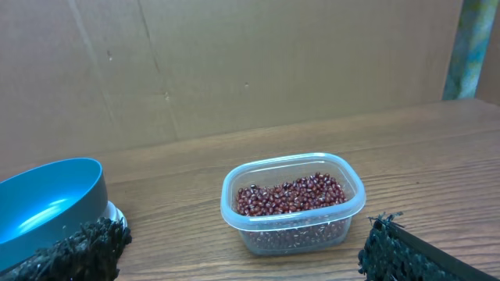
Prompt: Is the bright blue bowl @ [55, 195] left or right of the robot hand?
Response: Left.

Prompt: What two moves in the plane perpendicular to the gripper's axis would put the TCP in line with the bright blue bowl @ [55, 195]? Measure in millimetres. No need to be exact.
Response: Left by 290 millimeters / down by 161 millimeters.

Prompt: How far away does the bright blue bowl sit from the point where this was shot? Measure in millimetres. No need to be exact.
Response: 376 millimeters.

